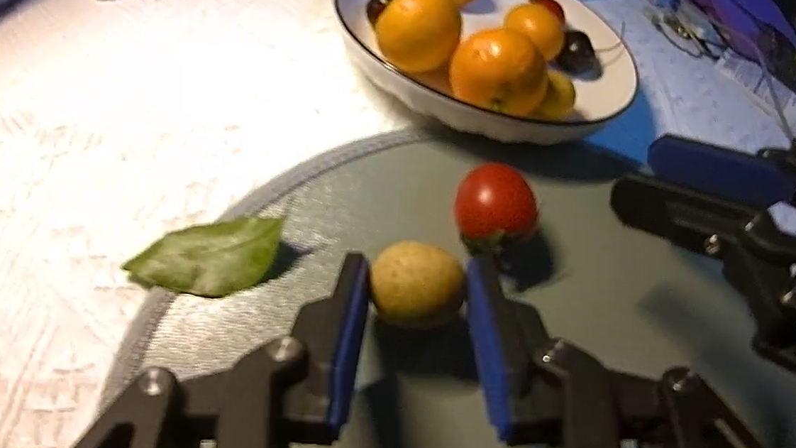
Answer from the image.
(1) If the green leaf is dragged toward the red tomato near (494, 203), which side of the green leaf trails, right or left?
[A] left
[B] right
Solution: [A]
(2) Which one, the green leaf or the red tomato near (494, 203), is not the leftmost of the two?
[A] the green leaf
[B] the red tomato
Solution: [B]
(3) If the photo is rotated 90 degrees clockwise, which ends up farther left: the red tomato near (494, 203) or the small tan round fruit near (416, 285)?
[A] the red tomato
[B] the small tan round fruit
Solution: [B]
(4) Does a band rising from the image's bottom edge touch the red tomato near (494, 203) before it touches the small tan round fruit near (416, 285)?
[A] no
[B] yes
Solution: [A]
